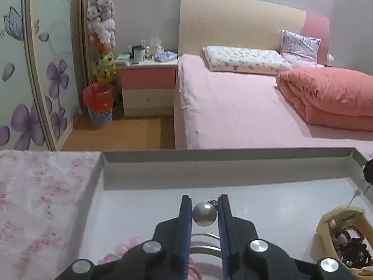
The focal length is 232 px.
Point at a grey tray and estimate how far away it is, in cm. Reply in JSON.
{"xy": [228, 156], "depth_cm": 25.1}
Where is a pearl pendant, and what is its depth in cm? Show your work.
Location: (204, 214)
Edge pixels: (204, 201), (204, 226)
Size in the image = 226 − 201 = 25 px
Real size ≈ 1.4 cm
Distance = focal length × real size ÷ size in the image = 232 × 1.4 ÷ 25 = 13.0 cm
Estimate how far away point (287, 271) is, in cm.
6.3
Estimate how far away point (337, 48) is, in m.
2.045
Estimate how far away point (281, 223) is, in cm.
20.7
